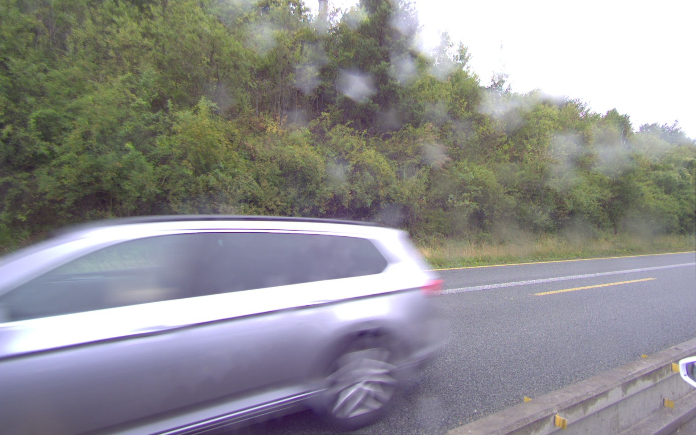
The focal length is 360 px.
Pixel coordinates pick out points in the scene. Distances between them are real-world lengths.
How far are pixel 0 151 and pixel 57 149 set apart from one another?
58.3 inches

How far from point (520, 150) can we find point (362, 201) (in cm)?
1511

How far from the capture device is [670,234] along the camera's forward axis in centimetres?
2741

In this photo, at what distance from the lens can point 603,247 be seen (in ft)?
60.6

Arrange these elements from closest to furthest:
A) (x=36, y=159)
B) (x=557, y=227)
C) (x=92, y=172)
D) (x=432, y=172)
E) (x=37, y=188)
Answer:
(x=37, y=188) < (x=92, y=172) < (x=36, y=159) < (x=432, y=172) < (x=557, y=227)

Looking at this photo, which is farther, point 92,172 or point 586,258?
point 586,258

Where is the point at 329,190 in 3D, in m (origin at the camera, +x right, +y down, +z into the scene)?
(-0.86, -1.16, 14.55)

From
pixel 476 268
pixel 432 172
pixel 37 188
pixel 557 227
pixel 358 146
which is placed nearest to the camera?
pixel 476 268

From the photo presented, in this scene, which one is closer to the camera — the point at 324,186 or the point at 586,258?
the point at 324,186

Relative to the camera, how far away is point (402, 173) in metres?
16.1

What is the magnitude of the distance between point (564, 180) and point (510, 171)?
151 inches

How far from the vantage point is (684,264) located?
13.2 metres

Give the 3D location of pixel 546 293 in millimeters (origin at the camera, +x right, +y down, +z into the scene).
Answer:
(4020, 1447, 7344)

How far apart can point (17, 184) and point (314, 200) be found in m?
8.20

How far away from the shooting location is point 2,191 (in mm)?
9073

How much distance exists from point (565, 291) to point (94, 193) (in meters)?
13.3

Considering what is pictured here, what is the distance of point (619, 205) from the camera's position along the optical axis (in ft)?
86.2

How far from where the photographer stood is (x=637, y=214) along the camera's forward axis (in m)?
28.4

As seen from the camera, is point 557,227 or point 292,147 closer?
point 292,147

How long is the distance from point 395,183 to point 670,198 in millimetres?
26924

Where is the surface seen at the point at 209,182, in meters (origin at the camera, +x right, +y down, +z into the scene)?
(-4.28, -1.11, 10.83)

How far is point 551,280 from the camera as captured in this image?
29.7 feet

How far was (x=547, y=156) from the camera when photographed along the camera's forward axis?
21.9 metres
